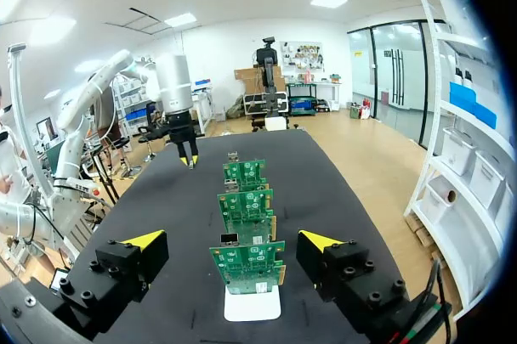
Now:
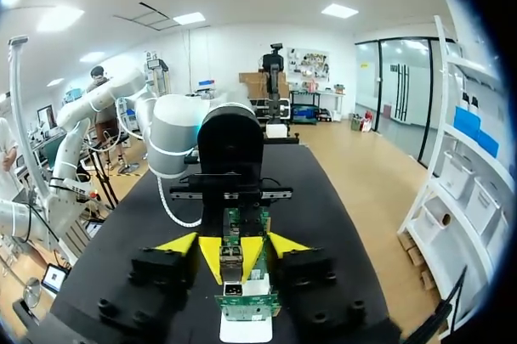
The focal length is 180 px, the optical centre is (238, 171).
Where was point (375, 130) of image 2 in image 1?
[374, 117]
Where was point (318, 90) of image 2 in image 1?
[314, 81]
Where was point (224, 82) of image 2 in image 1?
[220, 81]
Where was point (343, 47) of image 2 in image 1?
[336, 37]
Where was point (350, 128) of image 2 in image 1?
[349, 117]
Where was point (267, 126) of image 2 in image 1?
[266, 119]
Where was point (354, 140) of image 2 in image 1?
[353, 128]
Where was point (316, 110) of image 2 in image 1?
[314, 101]
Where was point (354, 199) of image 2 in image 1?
[357, 184]
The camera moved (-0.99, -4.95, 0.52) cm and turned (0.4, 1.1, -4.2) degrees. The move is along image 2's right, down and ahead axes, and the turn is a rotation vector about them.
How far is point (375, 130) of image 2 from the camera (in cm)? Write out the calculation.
Same point in image 1: (374, 117)
Lens distortion: too large to triangulate
Estimated depth ≈ 326.4 cm
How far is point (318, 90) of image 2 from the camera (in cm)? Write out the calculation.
Same point in image 1: (314, 81)
Lens distortion: too large to triangulate
Estimated depth ≈ 362.8 cm
